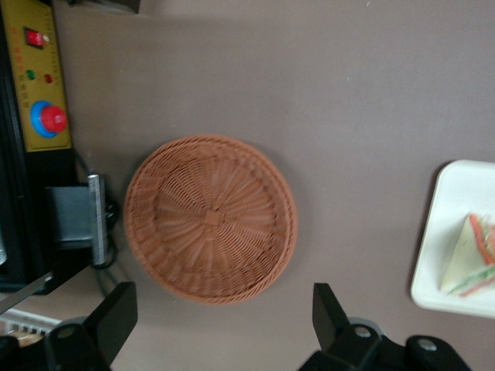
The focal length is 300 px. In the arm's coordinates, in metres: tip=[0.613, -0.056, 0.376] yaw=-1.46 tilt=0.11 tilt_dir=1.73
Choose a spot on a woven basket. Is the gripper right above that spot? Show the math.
Woven basket: pixel (210, 222)
Where the gripper would land: (263, 185)
Error right in the image ≈ -0.094 m
Error up in the image ≈ -0.068 m
Image right, in the arm's axes = (cos(yaw), sin(yaw)) = (cos(-1.46), sin(-1.46)) = (0.111, -0.994)
Image up, in the arm's axes = (-sin(yaw), cos(yaw)) = (0.994, 0.111)
Move = error right × image right + error up × image up = -0.094 × (0.111, -0.994) + (-0.068) × (0.994, 0.111) = (-0.078, 0.086) m
New position = tip + move = (0.613, -0.056) + (-0.078, 0.086) = (0.535, 0.030) m
Distance to move = √((-0.078)² + 0.086²) = 0.116 m
Lined up (within 0.02 m)? 0.116 ≥ 0.02, so no
